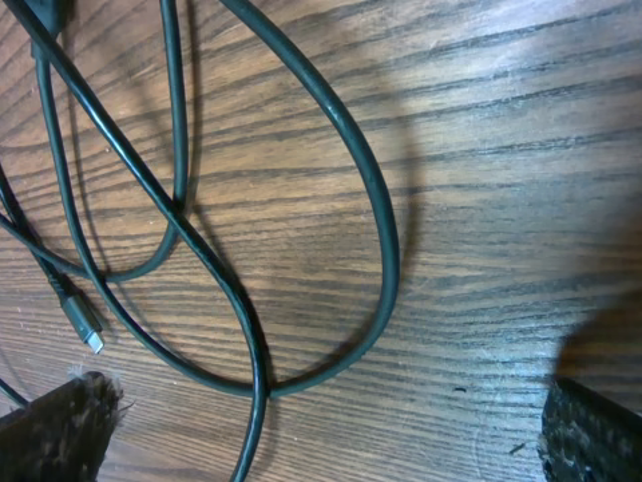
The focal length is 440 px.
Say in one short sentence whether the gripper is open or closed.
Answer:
The gripper is open.
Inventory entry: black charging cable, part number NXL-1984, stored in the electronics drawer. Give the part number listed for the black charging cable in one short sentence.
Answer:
The part number is NXL-1984.
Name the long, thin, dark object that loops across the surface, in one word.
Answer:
Cable
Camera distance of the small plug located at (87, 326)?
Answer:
7.8 inches
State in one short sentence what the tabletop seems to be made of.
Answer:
The tabletop seems to be made of wood.
